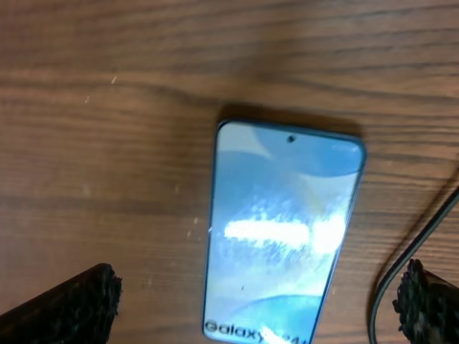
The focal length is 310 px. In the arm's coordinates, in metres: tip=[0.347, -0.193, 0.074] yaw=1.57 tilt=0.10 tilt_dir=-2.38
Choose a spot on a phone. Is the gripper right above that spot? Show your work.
Phone: at (287, 167)
Going straight down, the gripper lands at: (271, 185)
Offset right in the image ≈ 0.008 m
Offset up in the image ≈ 0.010 m
Image right, in the arm's axes = (cos(yaw), sin(yaw)) = (cos(1.57), sin(1.57)) = (0.001, 1.000)
Image up, in the arm's axes = (-sin(yaw), cos(yaw)) = (-1.000, 0.001)
Move = offset right · image right + offset up · image up = 0.008 · (0.001, 1.000) + 0.010 · (-1.000, 0.001) = (-0.010, 0.008) m
Goal = tip + move = (0.347, -0.193) + (-0.010, 0.008) = (0.337, -0.185) m
Distance to move = √((-0.010)² + 0.008²) = 0.013 m
Lined up (within 0.02 m)? 0.013 < 0.02, so yes
